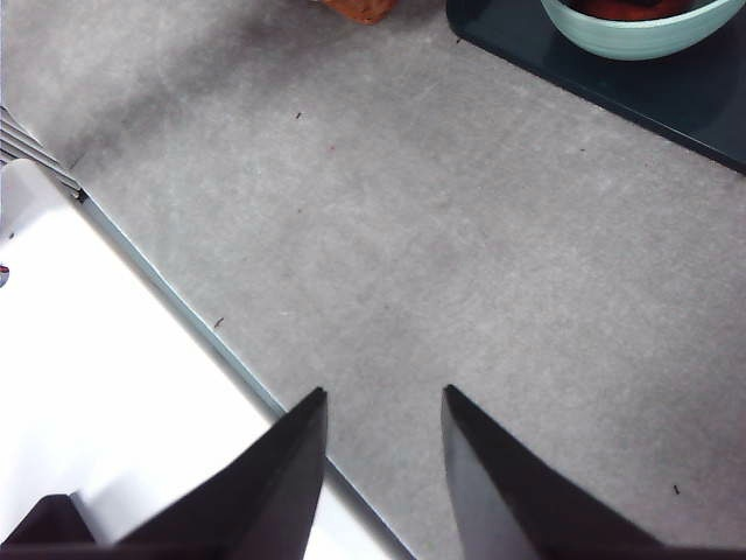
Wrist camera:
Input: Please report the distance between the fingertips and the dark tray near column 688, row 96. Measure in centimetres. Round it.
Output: 26
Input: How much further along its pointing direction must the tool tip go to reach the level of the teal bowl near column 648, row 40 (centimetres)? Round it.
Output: 18
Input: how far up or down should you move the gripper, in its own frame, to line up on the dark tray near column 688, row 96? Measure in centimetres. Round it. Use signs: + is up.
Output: 6
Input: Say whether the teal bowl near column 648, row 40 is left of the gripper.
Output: no
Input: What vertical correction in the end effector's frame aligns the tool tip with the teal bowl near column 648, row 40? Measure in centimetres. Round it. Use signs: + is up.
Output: 9
